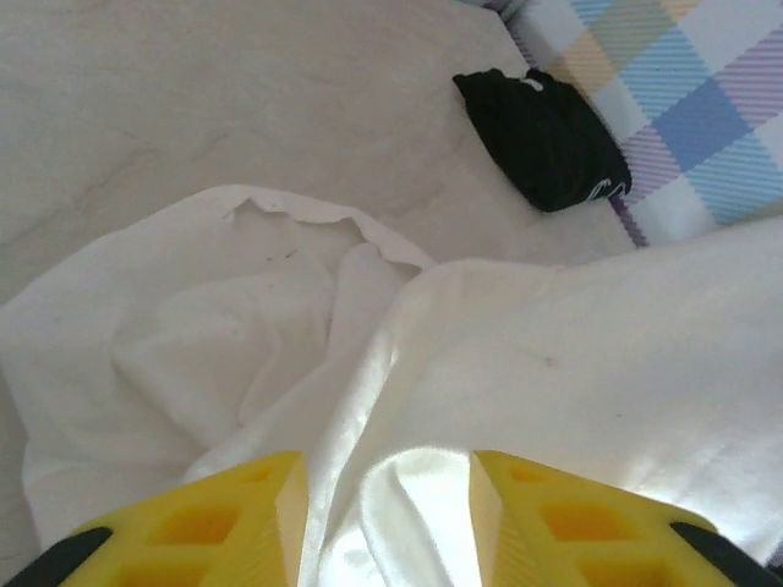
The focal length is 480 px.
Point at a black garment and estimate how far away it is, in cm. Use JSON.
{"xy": [540, 129], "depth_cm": 54.5}
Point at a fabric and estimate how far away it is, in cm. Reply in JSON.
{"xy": [680, 76], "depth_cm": 63.7}
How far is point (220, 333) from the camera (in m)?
0.237
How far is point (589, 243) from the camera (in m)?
0.583
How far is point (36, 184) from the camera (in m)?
0.274
